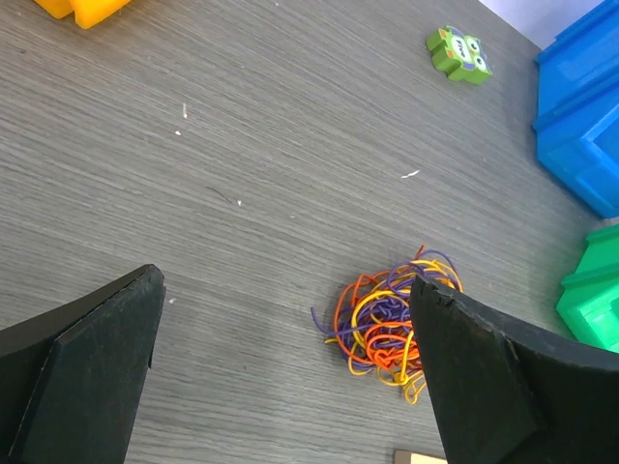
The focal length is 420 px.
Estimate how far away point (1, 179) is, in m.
0.197
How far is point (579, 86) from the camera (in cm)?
46.1
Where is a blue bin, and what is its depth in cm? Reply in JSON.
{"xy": [594, 155], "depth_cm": 42.1}
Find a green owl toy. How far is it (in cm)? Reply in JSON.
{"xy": [457, 55], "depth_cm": 41.6}
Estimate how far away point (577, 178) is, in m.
0.451
